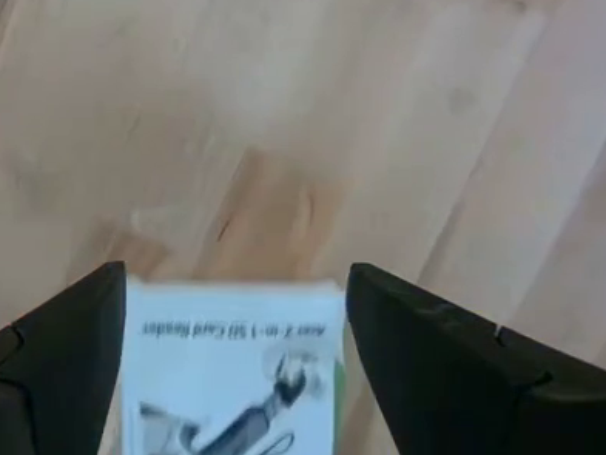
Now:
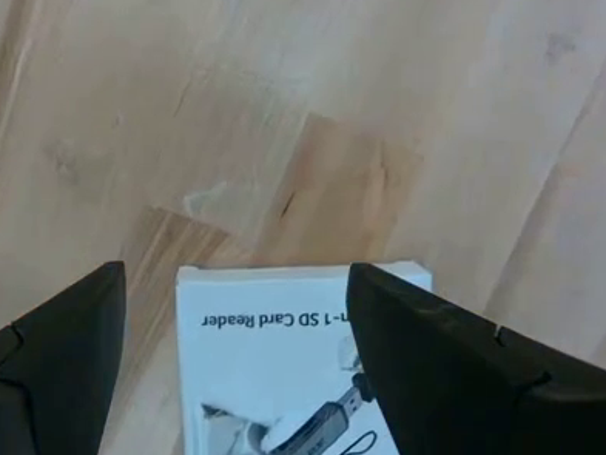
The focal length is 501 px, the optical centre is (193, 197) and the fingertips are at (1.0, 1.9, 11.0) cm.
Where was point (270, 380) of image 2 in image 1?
[201, 384]
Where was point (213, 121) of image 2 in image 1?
[162, 148]
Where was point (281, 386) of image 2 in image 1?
[211, 389]
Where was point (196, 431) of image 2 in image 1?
[133, 429]
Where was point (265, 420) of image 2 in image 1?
[197, 420]
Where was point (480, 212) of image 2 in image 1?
[393, 239]
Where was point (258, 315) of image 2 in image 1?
[192, 326]
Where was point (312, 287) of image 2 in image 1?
[244, 302]
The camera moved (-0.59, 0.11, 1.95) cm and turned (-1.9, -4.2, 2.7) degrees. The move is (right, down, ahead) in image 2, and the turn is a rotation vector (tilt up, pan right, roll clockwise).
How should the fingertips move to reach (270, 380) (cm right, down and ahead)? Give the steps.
In image 1: (201, 384)
Lens distortion: small
Without the rotation = (201, 384) rotated by (1.9, 4.2, -2.7) degrees = (246, 365)
Shift in x = 246 − 270 = -24 px
Pixels from centre = 246 − 193 = 53 px
Depth = (focal length × move right − pixels from centre × move ahead) / shift = (501 × (-0.59) − 53 × 1.95) / (-24) = (-295.59 − 103.35) / (-24) = -398.94 / (-24) = 16.6 cm
Right of the camera = (x − centre x) × depth / focal length = (270 − 193) × 16.6 / 501 = 2.6 cm
Down from the camera = (y − centre y) × depth / focal length = (380 − 197) × 16.6 / 501 = 6.1 cm
From the fingertips = (right, down, depth) − fingertips = (2.6, 6.1, 16.6) − (1.0, 1.9, 11.0) = (1.6, 4.2, 5.6) cm
Between the fingers? no
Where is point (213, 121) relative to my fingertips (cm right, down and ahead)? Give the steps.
In image 1: (162, 148)
Lens distortion: small
Without the rotation = (162, 148) rotated by (1.9, 4.2, -2.7) degrees = (196, 132)
Shift in x = 196 − 213 = -17 px
Pixels from centre = 196 − 193 = 3 px
Depth = (focal length × move right − pixels from centre × move ahead) / shift = (501 × (-0.59) − 3 × 1.95) / (-17) = (-295.59 − 5.85) / (-17) = -301.44 / (-17) = 17.7 cm
Right of the camera = (x − centre x) × depth / focal length = (213 − 193) × 17.7 / 501 = 0.7 cm
Down from the camera = (y − centre y) × depth / focal length = (121 − 197) × 17.7 / 501 = -2.7 cm
From the fingertips = (right, down, depth) − fingertips = (0.7, -2.7, 17.7) − (1.0, 1.9, 11.0) = (-0.3, -4.6, 6.7) cm
Between the fingers? no
